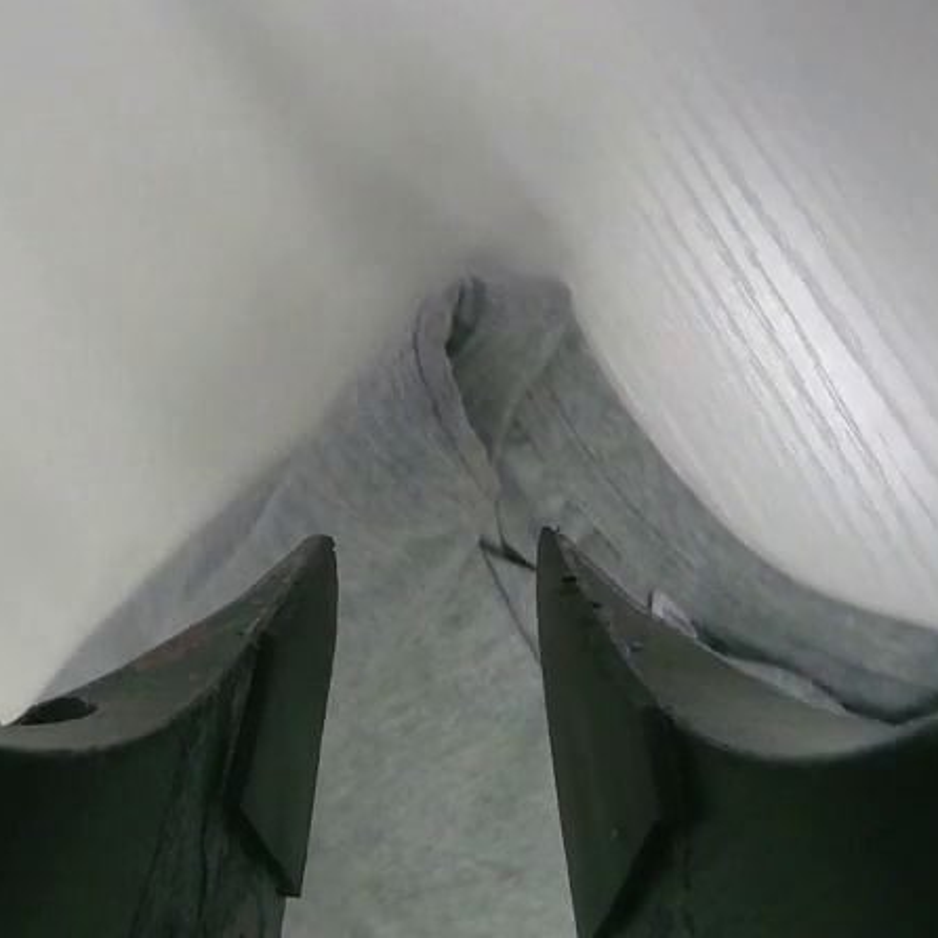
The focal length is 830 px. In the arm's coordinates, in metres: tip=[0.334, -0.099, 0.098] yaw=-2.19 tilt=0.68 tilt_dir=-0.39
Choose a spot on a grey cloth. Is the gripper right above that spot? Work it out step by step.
Grey cloth: pixel (417, 665)
Spot straight below the gripper: (494, 452)
Offset right in the image ≈ -0.023 m
Offset up in the image ≈ -0.066 m
Image right, in the arm's axes = (cos(yaw), sin(yaw)) = (cos(-2.19), sin(-2.19)) = (-0.580, -0.814)
Image up, in the arm's axes = (-sin(yaw), cos(yaw)) = (0.814, -0.580)
Move = offset right × image right + offset up × image up = -0.023 × (-0.580, -0.814) + (-0.066) × (0.814, -0.580) = (-0.040, 0.057) m
New position = tip + move = (0.334, -0.099) + (-0.040, 0.057) = (0.294, -0.042) m
Length of the move = √((-0.040)² + 0.057²) = 0.070 m
Lined up (within 0.02 m)? 0.070 ≥ 0.02, so no
